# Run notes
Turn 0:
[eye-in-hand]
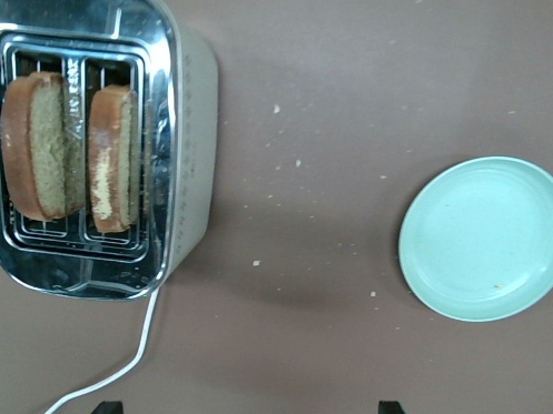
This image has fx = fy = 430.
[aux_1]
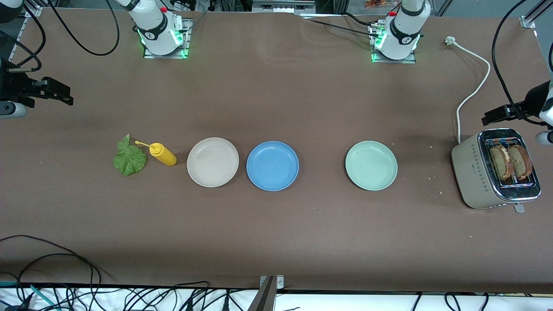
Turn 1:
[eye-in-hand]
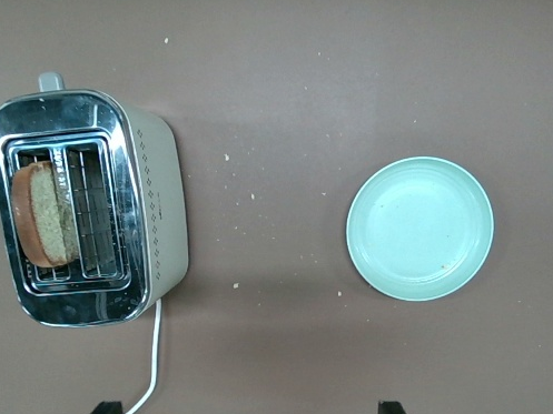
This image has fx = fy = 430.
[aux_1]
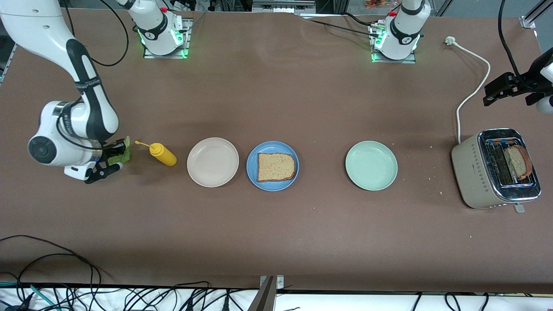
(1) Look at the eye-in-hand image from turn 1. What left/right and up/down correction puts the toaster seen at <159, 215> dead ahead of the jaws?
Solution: Left 12.9cm / up 7.0cm
